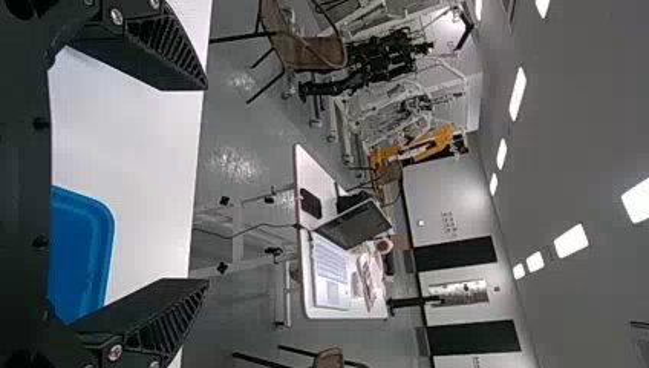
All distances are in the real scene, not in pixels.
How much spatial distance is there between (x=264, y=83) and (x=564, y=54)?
318.7 centimetres

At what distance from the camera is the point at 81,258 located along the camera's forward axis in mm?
296

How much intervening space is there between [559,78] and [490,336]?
17.951 ft

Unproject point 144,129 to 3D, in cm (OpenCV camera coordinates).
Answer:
(-26.3, -7.6, 47.2)

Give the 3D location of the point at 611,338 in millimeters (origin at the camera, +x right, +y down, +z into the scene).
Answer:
(3214, 1768, 3757)

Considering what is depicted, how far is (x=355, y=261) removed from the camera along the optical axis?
1534 mm

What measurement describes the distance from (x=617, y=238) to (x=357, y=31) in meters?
3.71

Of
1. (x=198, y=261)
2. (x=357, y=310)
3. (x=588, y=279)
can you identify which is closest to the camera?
(x=357, y=310)

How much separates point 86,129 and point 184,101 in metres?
0.20

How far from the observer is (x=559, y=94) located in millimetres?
3772

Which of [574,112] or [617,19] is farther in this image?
[574,112]

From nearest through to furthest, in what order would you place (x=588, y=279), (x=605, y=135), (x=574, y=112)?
(x=605, y=135)
(x=574, y=112)
(x=588, y=279)

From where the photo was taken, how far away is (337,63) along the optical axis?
2160 millimetres

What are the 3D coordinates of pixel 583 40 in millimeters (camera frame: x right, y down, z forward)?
(2425, -1351, 3133)

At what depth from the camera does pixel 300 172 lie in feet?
3.84

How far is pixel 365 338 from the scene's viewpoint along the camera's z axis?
3776mm

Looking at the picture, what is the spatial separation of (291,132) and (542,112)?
337.3 cm

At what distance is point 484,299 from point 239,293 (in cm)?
671.7

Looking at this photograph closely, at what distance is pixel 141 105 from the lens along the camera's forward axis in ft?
1.56

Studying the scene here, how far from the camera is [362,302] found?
149.2cm

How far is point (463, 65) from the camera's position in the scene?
232.74 inches

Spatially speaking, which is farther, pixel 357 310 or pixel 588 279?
pixel 588 279

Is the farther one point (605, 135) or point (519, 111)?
point (519, 111)
